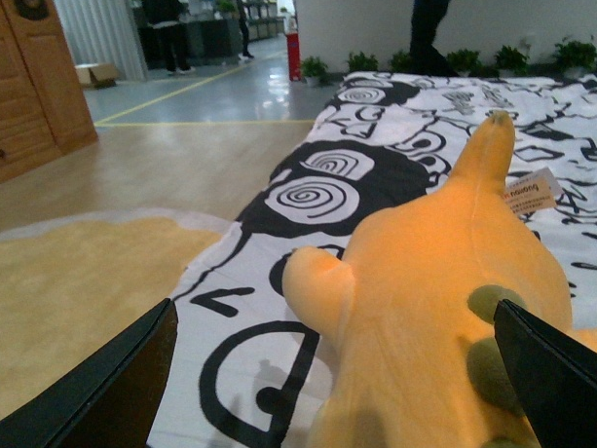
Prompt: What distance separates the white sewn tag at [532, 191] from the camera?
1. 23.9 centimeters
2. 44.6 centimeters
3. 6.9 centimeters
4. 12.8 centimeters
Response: 1

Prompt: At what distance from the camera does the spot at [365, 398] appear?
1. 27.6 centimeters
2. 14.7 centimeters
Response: 2

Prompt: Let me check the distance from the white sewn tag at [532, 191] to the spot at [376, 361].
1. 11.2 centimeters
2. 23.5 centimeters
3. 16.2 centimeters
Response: 3

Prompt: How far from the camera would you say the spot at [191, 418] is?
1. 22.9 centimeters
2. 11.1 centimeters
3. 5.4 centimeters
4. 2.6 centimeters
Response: 1

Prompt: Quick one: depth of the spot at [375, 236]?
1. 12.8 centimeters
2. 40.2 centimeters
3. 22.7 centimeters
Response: 3

